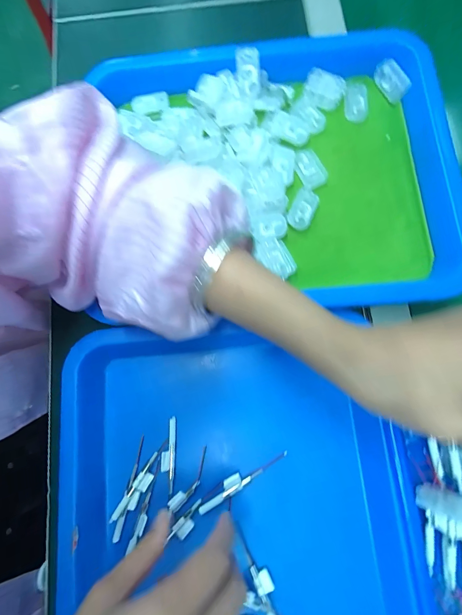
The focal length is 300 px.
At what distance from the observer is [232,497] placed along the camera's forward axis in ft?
0.81

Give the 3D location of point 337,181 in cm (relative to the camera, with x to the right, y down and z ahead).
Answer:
(10.2, -12.1, 28.6)

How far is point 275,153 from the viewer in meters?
0.28

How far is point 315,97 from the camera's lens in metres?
0.30

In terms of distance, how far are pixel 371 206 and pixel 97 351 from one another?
0.28 metres

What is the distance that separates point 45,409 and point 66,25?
44.4 centimetres

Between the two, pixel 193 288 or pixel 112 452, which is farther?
pixel 112 452

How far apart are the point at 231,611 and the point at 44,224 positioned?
0.788 feet

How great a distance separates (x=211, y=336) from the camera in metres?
0.25

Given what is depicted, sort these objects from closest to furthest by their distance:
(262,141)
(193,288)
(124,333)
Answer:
(193,288) < (124,333) < (262,141)

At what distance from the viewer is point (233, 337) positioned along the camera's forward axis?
0.26 m

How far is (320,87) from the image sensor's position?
0.29 metres

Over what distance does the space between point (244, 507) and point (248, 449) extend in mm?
49

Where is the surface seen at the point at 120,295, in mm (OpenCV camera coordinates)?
(-68, -8, 183)

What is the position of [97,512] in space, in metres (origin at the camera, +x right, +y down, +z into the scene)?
(-0.113, 0.174, 0.252)

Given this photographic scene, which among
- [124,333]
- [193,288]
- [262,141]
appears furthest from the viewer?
[262,141]

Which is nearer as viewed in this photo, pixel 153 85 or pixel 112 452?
pixel 112 452

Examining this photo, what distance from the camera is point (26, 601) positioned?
228 millimetres

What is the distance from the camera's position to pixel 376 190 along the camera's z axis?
0.29m

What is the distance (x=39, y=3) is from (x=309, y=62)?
1185mm

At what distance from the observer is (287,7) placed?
36.7 cm

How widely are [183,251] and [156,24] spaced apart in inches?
15.76
